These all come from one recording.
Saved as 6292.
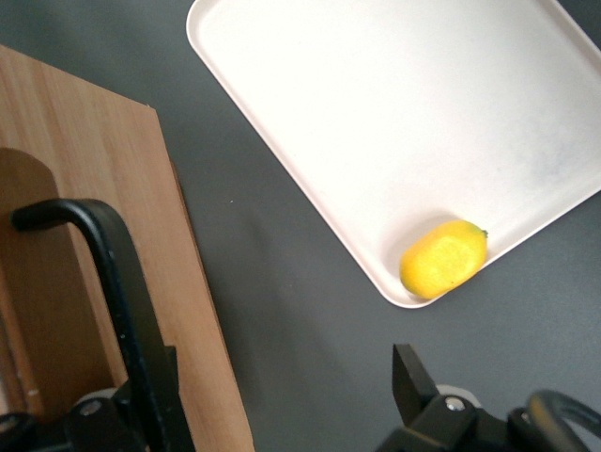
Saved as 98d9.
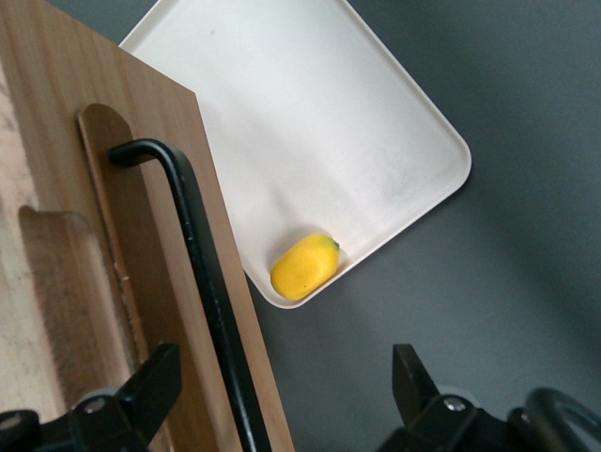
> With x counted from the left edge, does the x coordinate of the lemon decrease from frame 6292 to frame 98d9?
yes
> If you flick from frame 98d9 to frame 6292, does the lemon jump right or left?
right
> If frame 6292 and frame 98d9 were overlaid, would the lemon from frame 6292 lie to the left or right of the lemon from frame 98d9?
right
